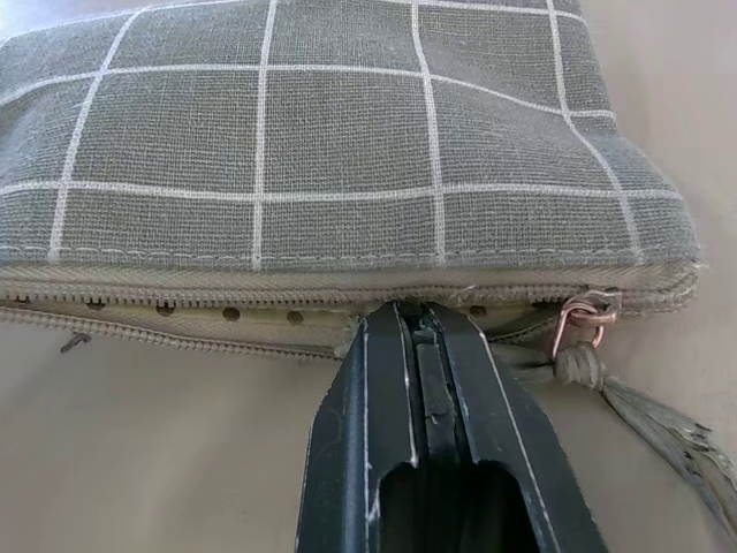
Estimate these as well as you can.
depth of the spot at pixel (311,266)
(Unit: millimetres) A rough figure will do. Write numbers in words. eighty-eight millimetres
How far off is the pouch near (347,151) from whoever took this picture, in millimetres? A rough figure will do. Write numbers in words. ninety-six millimetres
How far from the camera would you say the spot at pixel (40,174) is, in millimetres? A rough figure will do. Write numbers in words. ninety-two millimetres
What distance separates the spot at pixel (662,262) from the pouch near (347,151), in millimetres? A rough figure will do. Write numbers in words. sixty-five millimetres
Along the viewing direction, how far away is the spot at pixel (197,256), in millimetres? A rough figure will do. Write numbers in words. eighty-nine millimetres
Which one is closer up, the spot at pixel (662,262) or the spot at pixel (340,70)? the spot at pixel (662,262)
